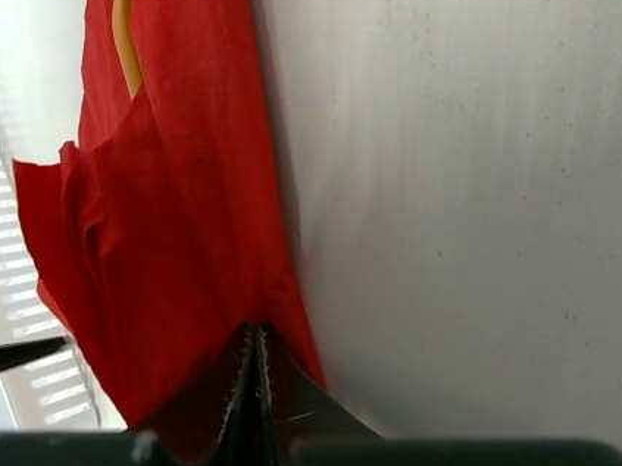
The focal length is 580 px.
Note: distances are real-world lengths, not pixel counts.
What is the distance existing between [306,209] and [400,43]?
43 mm

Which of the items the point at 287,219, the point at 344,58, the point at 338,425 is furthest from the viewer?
the point at 287,219

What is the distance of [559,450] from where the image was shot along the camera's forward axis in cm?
3.6

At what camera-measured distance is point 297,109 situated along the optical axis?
128 mm

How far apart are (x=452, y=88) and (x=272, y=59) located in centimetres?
4.8

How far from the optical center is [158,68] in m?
0.144

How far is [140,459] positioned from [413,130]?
0.278 ft

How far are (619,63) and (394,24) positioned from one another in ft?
0.127

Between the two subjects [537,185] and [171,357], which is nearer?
[537,185]

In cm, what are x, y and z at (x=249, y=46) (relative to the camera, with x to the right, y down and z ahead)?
(-1.5, -4.2, 13.2)

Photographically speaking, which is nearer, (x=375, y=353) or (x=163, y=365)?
(x=375, y=353)

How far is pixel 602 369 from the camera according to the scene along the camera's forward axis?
8.9 cm

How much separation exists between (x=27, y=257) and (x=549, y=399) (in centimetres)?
29.2

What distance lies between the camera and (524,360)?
0.098m

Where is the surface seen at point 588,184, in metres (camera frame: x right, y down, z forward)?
(0.039, -0.007, 0.085)

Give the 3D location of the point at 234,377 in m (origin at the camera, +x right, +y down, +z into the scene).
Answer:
(-0.014, 0.026, 0.102)

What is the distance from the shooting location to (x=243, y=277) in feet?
0.480

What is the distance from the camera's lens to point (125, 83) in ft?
0.568

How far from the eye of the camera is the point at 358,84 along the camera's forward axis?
11.4 centimetres

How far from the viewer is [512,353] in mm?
100

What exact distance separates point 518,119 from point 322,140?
0.044 meters

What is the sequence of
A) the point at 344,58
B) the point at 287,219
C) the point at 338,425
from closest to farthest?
the point at 338,425, the point at 344,58, the point at 287,219

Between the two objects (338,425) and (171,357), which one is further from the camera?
(171,357)
